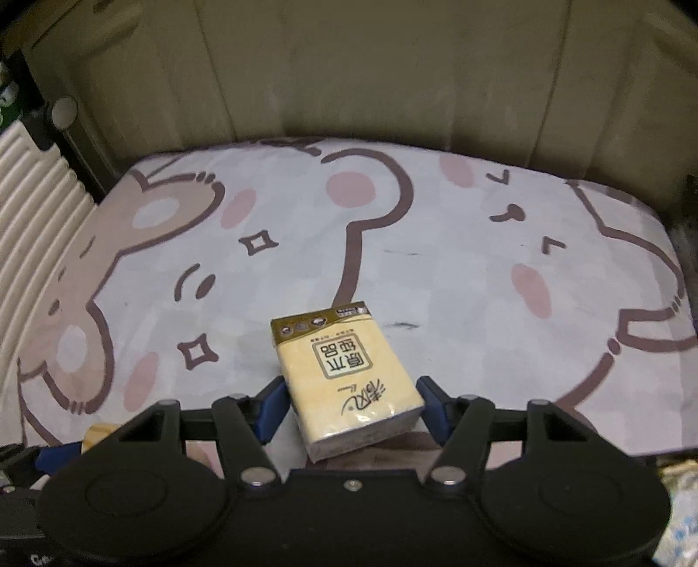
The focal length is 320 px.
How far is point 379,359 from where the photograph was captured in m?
0.136

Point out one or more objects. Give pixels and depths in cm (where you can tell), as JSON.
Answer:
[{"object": "beige padded wall", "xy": [349, 79], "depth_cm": 26.8}, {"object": "cloth", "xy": [458, 271], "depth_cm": 23.1}, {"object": "yellow tissue pack", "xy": [349, 380], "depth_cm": 12.9}, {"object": "board", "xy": [98, 434]}]

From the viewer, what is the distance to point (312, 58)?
0.252m

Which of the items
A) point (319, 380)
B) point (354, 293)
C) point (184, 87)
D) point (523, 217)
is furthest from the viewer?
point (184, 87)

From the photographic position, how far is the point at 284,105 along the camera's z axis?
30.6cm

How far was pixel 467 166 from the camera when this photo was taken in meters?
0.286

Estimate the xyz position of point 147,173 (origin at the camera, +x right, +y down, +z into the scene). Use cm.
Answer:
(-28.1, -17.2, 34.6)

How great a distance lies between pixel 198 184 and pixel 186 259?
0.110 m

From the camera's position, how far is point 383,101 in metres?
0.284

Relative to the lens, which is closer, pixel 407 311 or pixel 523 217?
pixel 407 311

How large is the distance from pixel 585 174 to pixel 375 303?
0.958 feet

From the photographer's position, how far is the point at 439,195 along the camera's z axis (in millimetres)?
270

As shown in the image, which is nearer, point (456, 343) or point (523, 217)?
point (456, 343)

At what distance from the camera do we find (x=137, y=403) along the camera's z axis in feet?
0.634

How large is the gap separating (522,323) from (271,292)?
18.2 cm

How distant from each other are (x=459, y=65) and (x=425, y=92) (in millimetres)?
46

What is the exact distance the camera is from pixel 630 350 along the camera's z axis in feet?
0.616

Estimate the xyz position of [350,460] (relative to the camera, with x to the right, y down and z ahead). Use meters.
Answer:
(-0.003, 0.091, 0.171)
